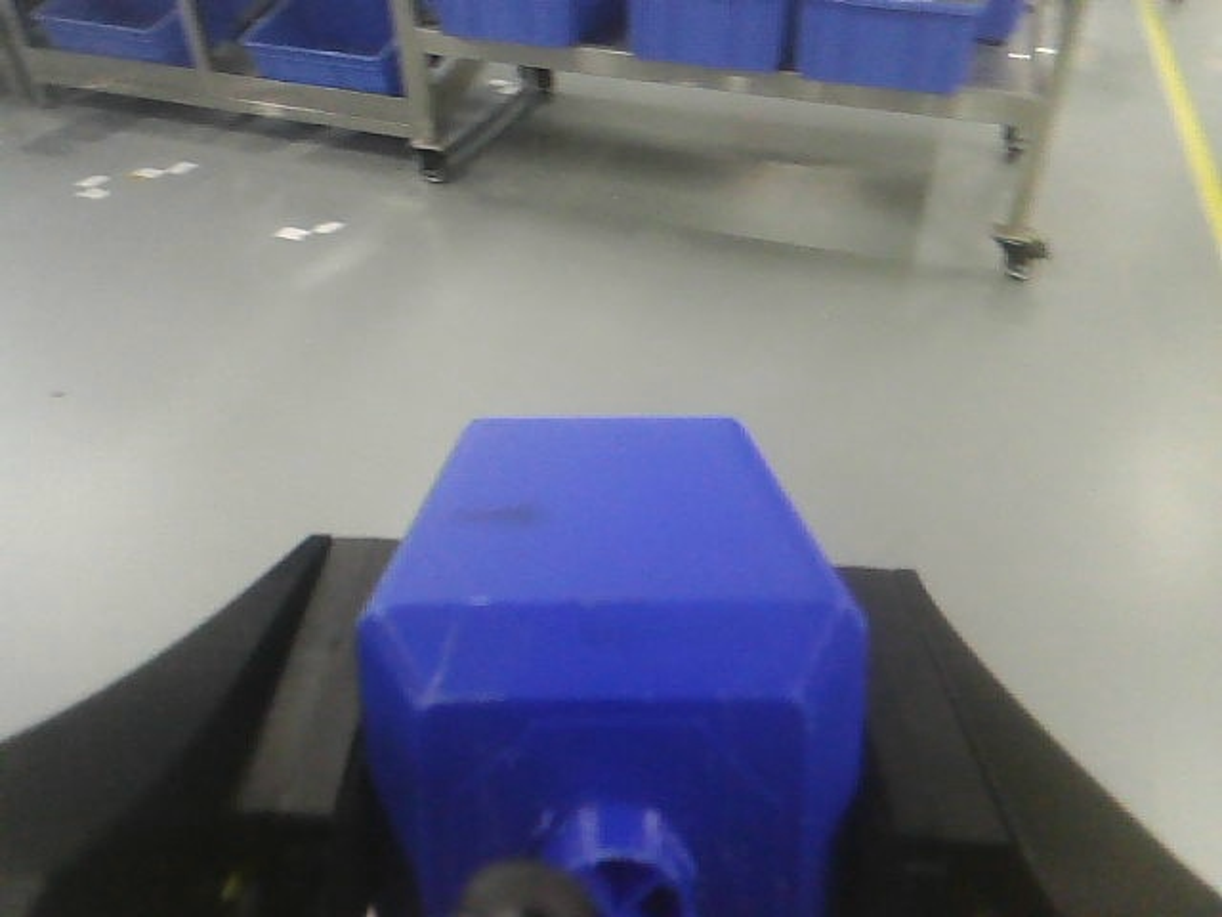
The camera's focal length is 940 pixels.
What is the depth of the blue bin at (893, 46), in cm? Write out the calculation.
Real span ≈ 32.5 cm
Opposite edges: (797, 46), (972, 46)
Span in pixels = 972 - 797 = 175 px
Distance = focal length * real span / span in pixels = 940 * 32.5 / 175 = 174.6 cm
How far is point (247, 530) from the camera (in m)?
1.507
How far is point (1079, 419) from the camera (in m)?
1.690
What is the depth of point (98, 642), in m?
1.344
